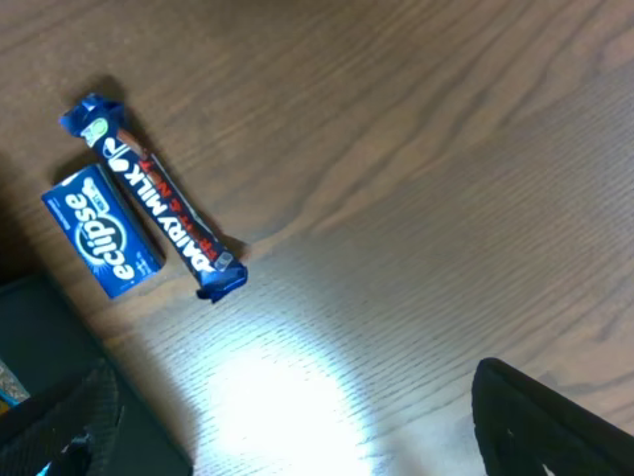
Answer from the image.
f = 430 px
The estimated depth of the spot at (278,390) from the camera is 31.0 centimeters.
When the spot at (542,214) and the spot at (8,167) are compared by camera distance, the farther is the spot at (542,214).
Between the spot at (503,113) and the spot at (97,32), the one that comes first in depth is the spot at (97,32).
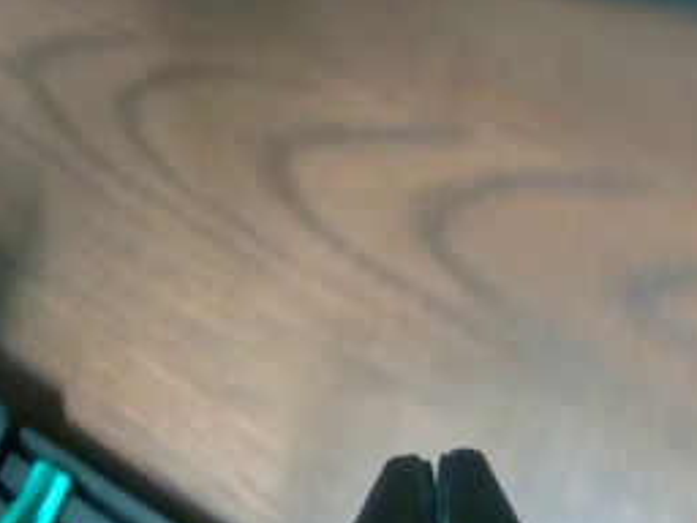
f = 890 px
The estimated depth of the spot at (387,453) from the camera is 37.2 centimeters.
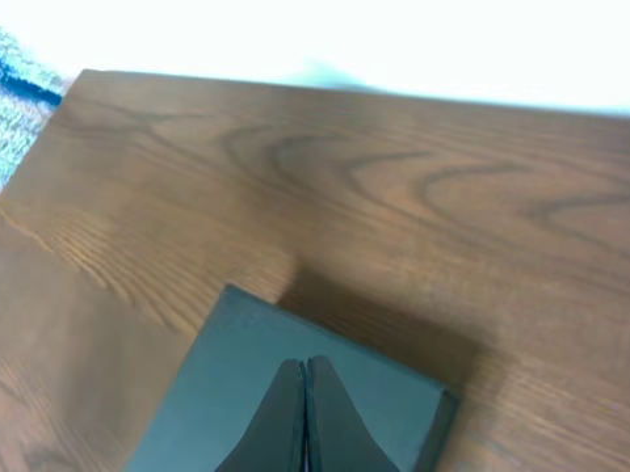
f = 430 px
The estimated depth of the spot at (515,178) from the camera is 39.1 centimeters.
